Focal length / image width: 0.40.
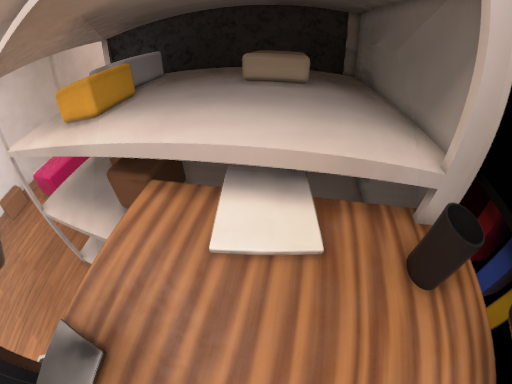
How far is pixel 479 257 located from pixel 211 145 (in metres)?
0.763

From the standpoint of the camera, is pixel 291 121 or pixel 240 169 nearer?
pixel 291 121

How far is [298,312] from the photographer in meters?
0.213

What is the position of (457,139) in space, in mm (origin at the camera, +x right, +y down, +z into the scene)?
(301, -78, 197)

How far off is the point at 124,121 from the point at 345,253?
514 millimetres

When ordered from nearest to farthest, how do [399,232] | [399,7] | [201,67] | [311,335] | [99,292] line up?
1. [311,335]
2. [99,292]
3. [399,232]
4. [399,7]
5. [201,67]

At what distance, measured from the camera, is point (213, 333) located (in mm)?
193

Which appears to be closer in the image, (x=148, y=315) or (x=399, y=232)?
(x=148, y=315)

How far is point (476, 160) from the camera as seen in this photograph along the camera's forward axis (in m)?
0.195

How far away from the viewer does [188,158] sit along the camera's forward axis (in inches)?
11.84

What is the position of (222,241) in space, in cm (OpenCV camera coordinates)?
(-4.7, 6.9, 28.0)

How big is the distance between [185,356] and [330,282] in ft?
0.655

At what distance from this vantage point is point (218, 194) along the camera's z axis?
0.372 metres

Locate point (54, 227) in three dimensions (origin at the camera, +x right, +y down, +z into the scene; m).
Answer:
(-1.135, 0.200, 0.759)

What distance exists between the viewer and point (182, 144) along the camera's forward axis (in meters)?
0.286

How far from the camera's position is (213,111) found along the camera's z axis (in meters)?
0.386

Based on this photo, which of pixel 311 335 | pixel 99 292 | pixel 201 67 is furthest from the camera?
pixel 201 67

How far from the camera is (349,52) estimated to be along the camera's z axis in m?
0.794

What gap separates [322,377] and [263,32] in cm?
122.7

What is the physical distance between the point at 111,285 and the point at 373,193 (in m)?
0.763

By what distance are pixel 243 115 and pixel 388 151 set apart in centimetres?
25.8

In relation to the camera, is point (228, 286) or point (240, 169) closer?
point (228, 286)

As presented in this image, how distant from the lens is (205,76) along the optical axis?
0.759 m
